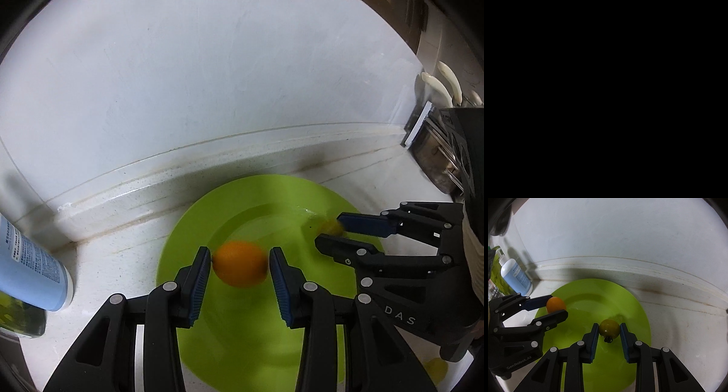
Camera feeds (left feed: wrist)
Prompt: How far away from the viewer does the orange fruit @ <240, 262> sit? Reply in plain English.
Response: Looks like 4.1 inches.

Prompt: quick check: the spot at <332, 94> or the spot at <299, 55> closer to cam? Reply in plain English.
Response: That's the spot at <299, 55>.

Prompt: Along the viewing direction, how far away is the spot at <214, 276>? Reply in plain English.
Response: The spot at <214, 276> sits about 5.8 inches away.

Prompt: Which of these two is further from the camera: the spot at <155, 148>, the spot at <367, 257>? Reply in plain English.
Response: That would be the spot at <155, 148>.

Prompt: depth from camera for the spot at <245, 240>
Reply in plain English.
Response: Looks like 6.7 inches.

